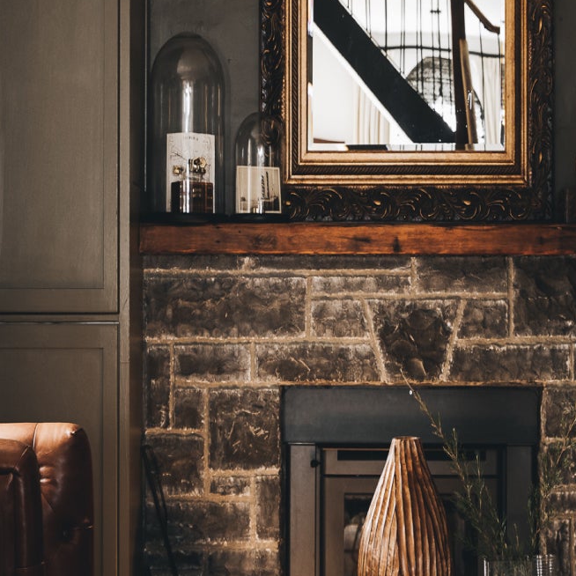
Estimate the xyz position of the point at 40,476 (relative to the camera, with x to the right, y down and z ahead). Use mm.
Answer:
(-500, 378, 2769)

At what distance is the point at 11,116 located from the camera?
143 inches

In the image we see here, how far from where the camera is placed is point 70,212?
11.9 feet

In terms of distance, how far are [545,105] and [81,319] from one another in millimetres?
1449

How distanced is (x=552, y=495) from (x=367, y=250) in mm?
855

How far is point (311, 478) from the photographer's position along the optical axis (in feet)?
12.8

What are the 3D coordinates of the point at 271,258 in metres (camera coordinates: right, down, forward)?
(-0.05, -0.08, 3.81)

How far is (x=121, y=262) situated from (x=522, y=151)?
1191mm

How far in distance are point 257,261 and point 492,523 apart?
1487mm

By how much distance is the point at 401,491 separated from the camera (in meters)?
2.31

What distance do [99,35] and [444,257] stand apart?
3.69ft

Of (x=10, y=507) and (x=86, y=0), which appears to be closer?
(x=10, y=507)

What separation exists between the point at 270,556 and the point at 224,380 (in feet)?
1.67

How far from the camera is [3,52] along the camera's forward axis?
3636mm

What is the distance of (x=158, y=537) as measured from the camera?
3.83m

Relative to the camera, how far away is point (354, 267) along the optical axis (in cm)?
381

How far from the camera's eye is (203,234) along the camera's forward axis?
373 centimetres

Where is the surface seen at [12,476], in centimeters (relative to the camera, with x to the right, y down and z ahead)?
(-45, 31, 227)

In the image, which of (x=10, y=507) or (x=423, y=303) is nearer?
(x=10, y=507)

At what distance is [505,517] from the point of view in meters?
3.92

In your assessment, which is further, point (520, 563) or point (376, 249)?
point (376, 249)
